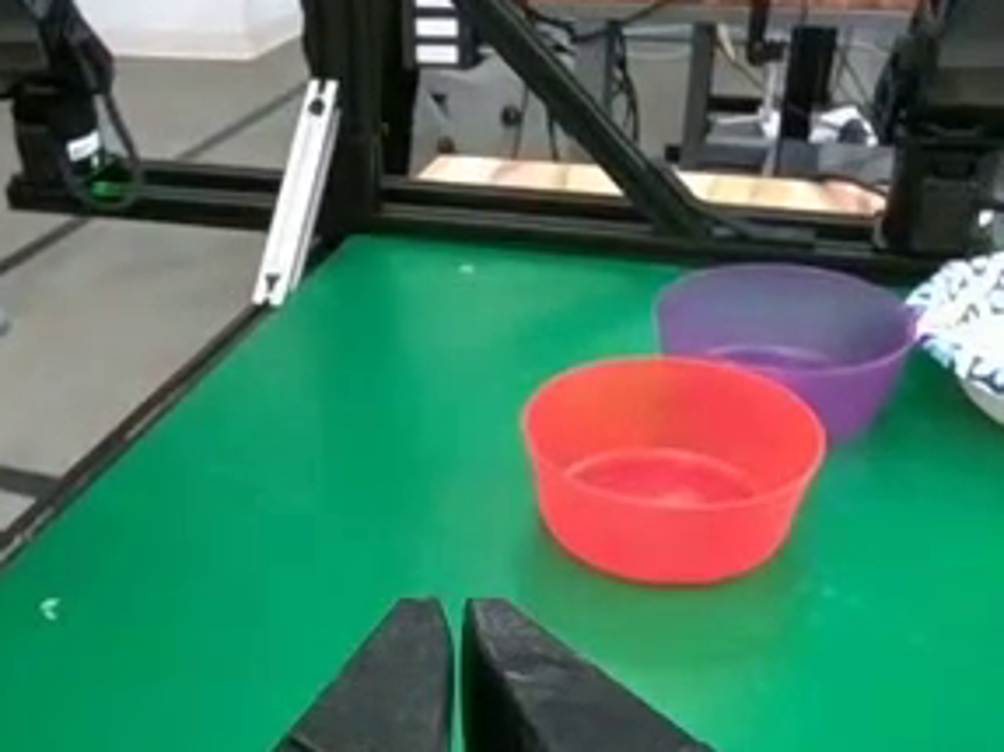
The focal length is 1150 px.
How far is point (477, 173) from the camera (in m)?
0.956
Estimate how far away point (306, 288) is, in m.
0.774
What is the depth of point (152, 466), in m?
0.581
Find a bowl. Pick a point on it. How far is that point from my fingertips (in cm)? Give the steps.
Where the fingertips would meet: at (479, 681), depth ~ 10.9 cm
Bowl: at (676, 442), depth ~ 54.6 cm
Ahead = object depth - fingertip depth = 54.6 - 10.9 = 43.7 cm
Right of the fingertips ~ 13.7 cm
Down from the fingertips ~ -4.0 cm
Total distance = sqrt(ahead**2 + right**2 + down**2) = sqrt(43.7**2 + 13.7**2 + (-4.0)**2) = 46.0 cm
